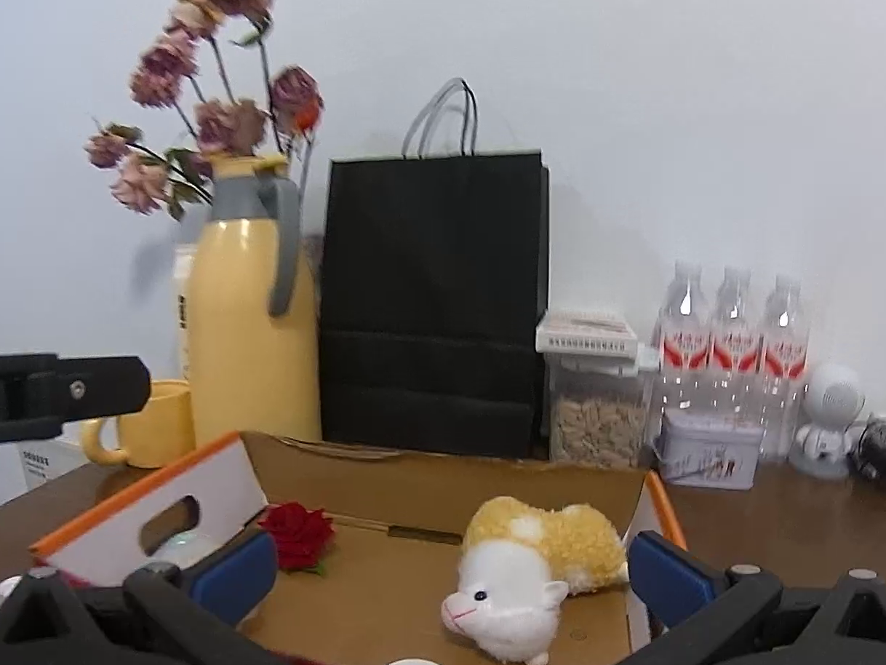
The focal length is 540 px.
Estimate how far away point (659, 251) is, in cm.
59.4
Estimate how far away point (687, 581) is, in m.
0.10
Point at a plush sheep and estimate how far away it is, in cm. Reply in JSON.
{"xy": [536, 577], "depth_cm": 27.8}
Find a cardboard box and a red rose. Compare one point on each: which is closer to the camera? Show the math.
Cardboard box: at (454, 475), depth ≈ 39.2 cm
Red rose: at (300, 535), depth ≈ 35.1 cm
Compare the depths: 35.1 < 39.2
Closer: red rose
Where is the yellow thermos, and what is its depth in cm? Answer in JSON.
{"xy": [250, 326], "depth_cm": 47.4}
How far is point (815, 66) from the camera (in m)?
0.47
